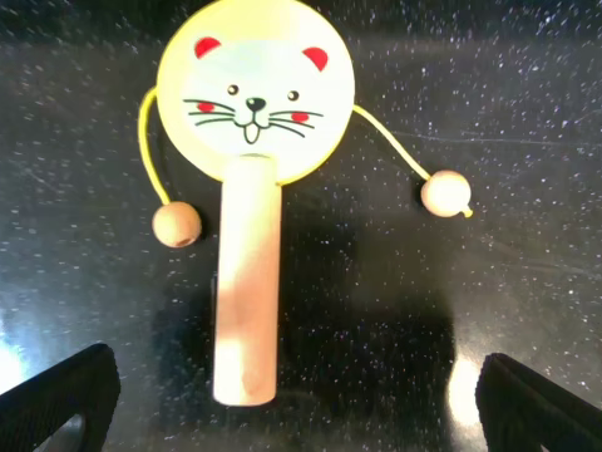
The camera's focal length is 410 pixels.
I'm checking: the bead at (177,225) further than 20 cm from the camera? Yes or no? no
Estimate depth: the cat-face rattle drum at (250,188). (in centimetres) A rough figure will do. 11
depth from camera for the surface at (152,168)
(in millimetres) 116
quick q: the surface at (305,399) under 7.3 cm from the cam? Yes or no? no
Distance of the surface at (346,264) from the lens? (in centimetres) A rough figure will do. 12
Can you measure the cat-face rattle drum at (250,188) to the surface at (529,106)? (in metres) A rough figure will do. 0.08
